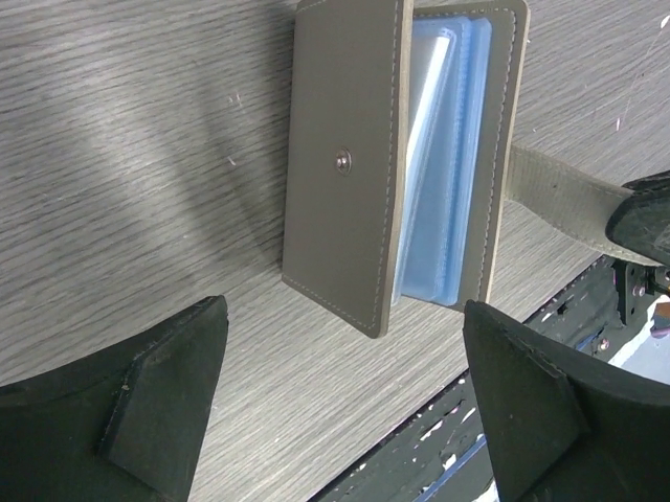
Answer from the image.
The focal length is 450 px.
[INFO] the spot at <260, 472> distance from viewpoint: 8 inches.
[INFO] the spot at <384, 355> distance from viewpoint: 9 inches.
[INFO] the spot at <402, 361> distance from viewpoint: 10 inches.
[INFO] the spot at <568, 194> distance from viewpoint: 5 inches.
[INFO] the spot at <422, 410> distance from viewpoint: 11 inches.
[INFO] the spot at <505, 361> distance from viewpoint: 4 inches.
